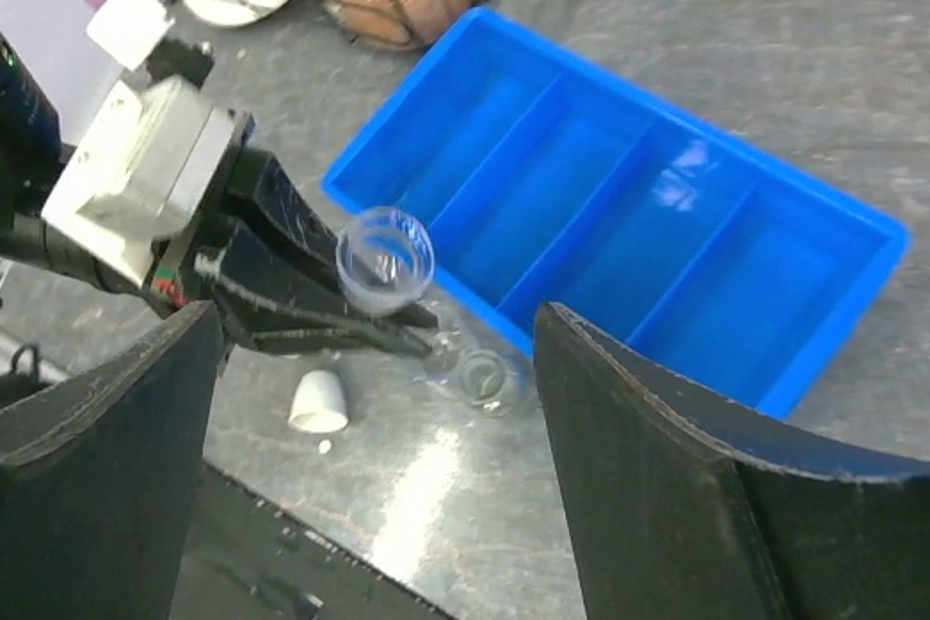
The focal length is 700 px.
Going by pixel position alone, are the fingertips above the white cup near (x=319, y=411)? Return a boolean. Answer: True.
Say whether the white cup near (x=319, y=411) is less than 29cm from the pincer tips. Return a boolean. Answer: False
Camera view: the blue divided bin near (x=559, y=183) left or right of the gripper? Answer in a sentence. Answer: Horizontally, the blue divided bin near (x=559, y=183) is offset from the gripper to the right.
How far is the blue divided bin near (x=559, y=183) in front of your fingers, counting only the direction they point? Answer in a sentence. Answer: The axial distance from the jaws to the blue divided bin near (x=559, y=183) is 12.2in.
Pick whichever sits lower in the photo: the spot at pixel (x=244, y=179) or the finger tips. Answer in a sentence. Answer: In the photo, the finger tips appear lower than the spot at pixel (x=244, y=179).
